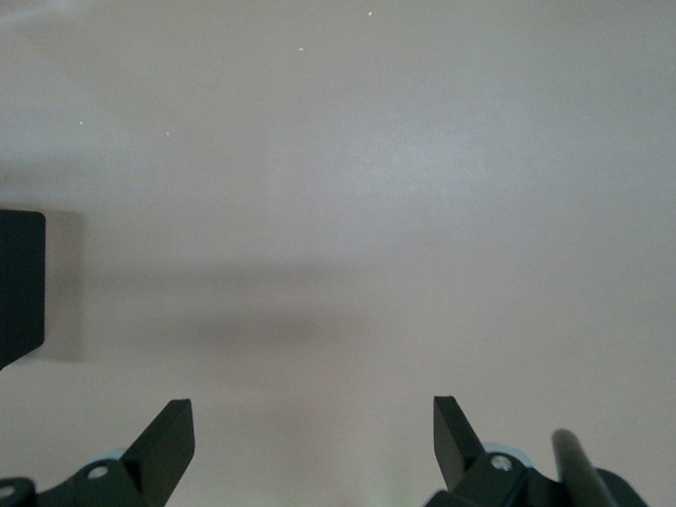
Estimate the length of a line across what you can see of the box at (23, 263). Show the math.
True span ≈ 22.3 cm
Edges: (23, 210), (23, 356)
Span in pixels = 356 - 210 = 146 px
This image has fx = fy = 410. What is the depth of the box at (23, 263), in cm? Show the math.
Distance from the camera = focal length * true span / span in pixels = 410 * 22.3 / 146 = 62.6 cm
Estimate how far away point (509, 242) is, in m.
0.630
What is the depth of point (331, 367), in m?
0.667
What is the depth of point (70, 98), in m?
0.630
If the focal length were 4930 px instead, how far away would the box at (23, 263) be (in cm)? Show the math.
Distance from the camera = focal length * true span / span in pixels = 4930 * 22.3 / 146 = 753.0 cm
